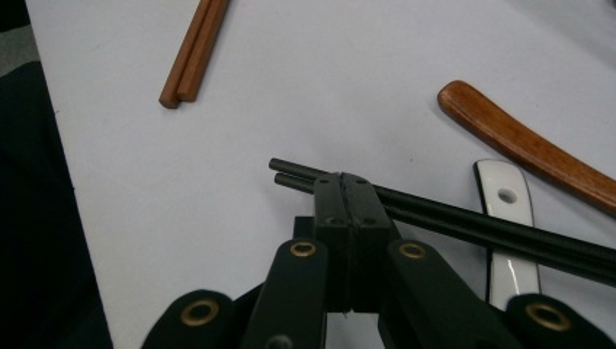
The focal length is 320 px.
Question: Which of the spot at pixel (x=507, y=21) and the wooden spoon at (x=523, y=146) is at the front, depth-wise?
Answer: The wooden spoon at (x=523, y=146) is nearer the lens.

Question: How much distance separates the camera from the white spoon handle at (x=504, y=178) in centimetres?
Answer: I'd estimate 11.3 cm.

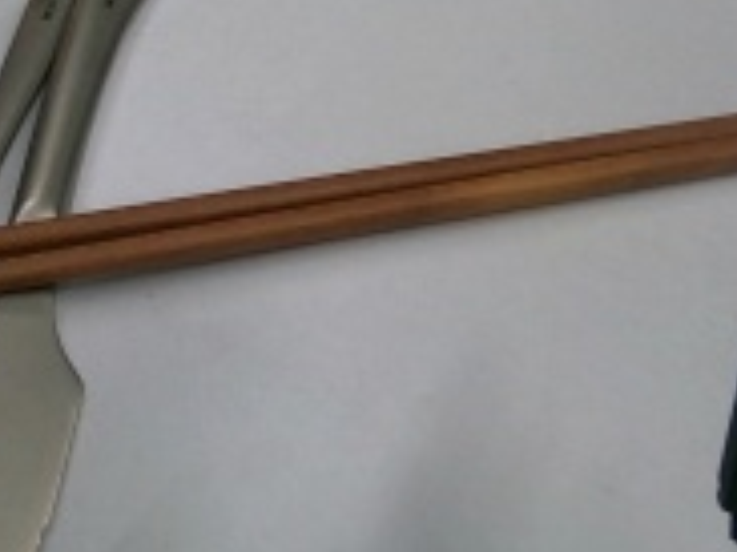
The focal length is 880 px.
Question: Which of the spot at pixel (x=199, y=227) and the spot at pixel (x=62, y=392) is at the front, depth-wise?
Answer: The spot at pixel (x=62, y=392) is nearer the lens.

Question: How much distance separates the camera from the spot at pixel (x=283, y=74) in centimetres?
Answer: I'd estimate 21.4 cm.

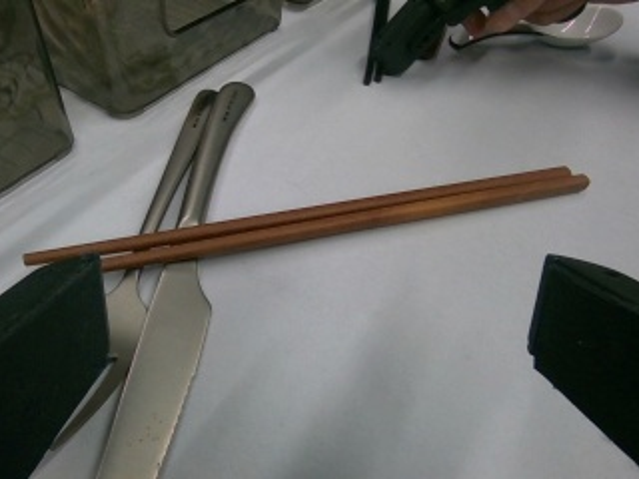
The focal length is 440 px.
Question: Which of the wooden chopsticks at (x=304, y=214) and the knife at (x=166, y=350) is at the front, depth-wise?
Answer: The knife is nearer the lens.

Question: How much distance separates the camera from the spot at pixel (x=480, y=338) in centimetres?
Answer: I'd estimate 16.8 cm.

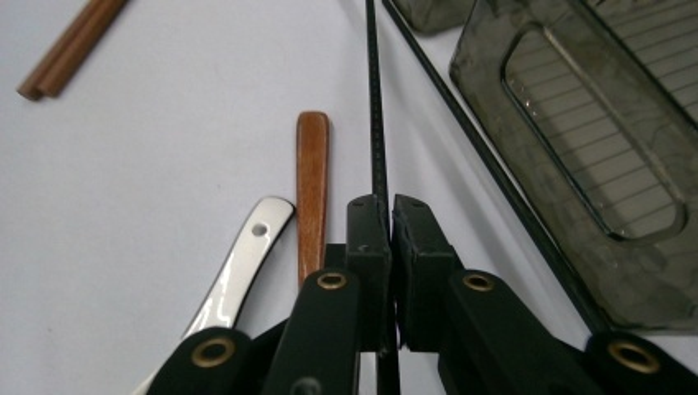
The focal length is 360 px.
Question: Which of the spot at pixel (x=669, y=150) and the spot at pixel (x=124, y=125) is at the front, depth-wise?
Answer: The spot at pixel (x=669, y=150) is nearer the lens.

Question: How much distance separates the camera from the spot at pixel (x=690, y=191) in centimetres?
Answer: I'd estimate 9.8 cm.

